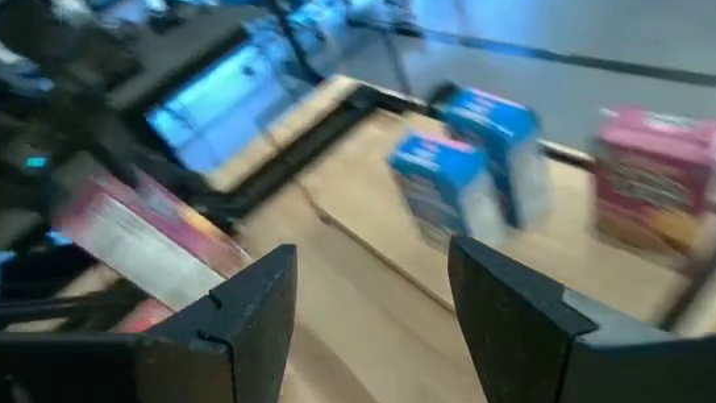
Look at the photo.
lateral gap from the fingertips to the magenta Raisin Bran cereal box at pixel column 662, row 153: right: 19.8 cm
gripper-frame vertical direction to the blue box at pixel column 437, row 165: down
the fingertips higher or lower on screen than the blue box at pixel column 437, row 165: lower
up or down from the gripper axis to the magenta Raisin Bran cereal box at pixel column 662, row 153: down
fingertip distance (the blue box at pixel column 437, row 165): 24.0 cm
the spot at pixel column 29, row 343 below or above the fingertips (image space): below
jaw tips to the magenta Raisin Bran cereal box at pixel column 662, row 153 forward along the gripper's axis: 16.1 cm
